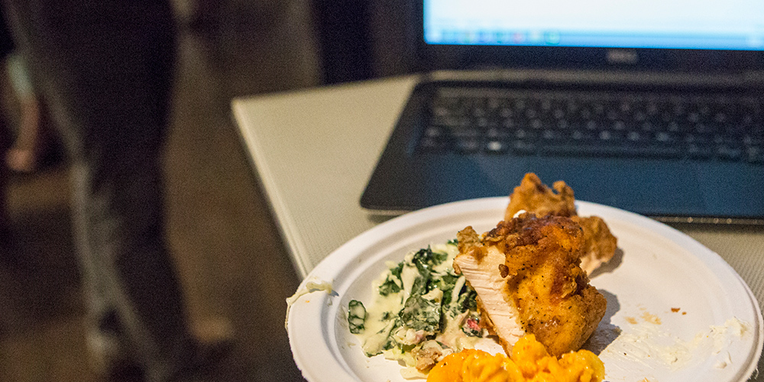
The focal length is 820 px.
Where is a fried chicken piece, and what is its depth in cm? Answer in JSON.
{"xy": [532, 282], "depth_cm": 41.2}
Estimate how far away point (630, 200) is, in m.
0.507
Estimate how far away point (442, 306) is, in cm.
44.2
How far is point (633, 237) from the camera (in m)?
0.466
